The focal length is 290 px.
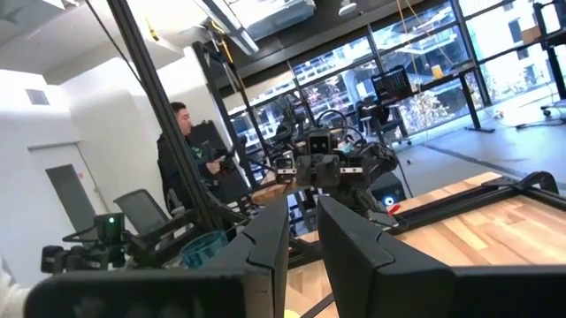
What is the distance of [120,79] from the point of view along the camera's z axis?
13.258 feet

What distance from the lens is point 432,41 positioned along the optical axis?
421.4cm

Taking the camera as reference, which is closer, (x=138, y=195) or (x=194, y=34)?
(x=138, y=195)

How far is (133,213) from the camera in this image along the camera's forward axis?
8.455 feet

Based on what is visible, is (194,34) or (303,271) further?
(194,34)

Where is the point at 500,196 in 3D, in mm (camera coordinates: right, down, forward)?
(509, 89, 666)

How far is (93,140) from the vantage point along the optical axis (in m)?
4.17

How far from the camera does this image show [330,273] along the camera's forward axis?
0.09 metres

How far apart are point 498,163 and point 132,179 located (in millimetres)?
4512

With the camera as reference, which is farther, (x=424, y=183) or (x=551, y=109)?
(x=551, y=109)

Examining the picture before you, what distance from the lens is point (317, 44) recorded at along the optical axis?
4330 mm

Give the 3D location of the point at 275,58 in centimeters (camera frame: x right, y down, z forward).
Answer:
(-11.2, -151.9, 440.2)

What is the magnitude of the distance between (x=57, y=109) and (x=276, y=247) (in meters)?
5.15

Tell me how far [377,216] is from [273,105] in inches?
155.43

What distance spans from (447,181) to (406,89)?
1.76 m

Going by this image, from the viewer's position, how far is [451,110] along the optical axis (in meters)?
4.29

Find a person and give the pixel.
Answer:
(168, 175)

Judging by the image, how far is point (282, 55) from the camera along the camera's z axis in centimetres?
439.6
